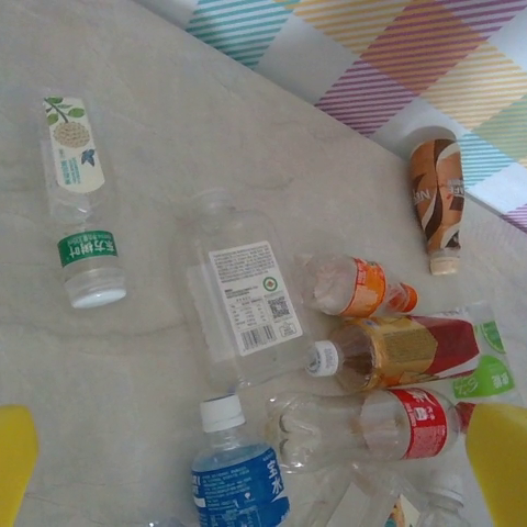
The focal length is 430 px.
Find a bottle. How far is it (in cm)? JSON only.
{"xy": [237, 478], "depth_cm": 28.4}
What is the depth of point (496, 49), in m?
0.433
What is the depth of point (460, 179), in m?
0.519
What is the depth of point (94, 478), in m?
0.299
